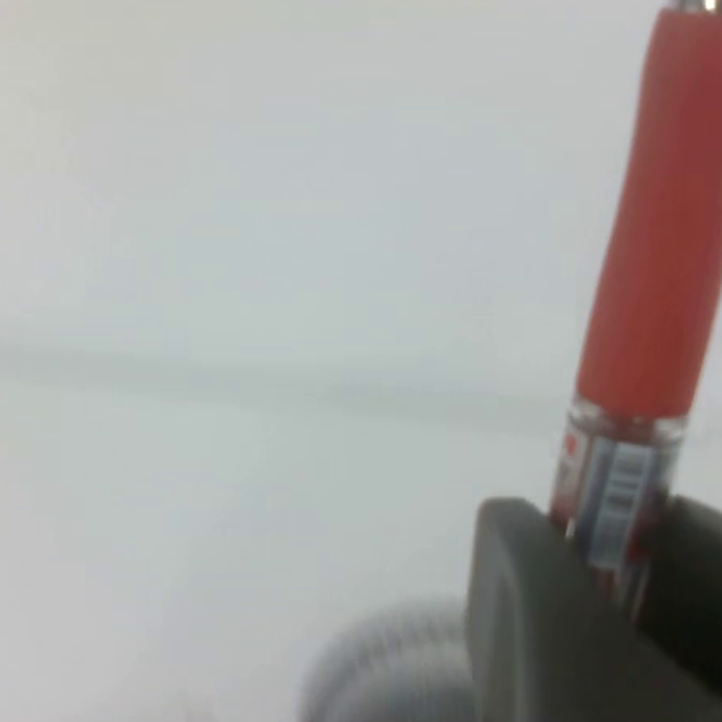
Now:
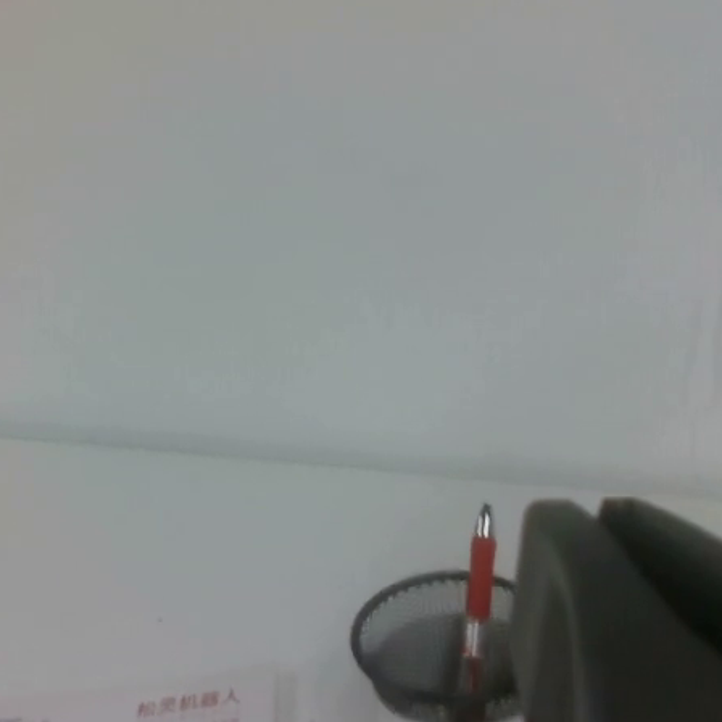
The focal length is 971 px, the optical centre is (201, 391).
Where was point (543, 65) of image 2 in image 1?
out of view
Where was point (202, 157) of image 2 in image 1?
out of view
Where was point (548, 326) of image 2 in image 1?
[552, 212]
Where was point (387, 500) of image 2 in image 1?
[335, 434]
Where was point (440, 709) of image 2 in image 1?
out of view
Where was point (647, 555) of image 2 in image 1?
on the gripper
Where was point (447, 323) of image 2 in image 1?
[418, 207]
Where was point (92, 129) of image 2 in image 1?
out of view
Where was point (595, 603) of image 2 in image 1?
on the gripper
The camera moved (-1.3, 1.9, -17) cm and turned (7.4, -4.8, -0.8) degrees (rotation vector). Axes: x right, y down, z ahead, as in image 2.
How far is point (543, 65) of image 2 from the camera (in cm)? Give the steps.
In image 1: out of view, so can't triangulate
Depth by eye ≈ 57.2 cm
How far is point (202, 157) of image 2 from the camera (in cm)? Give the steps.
In image 1: out of view, so can't triangulate
Depth by eye ≈ 69.5 cm
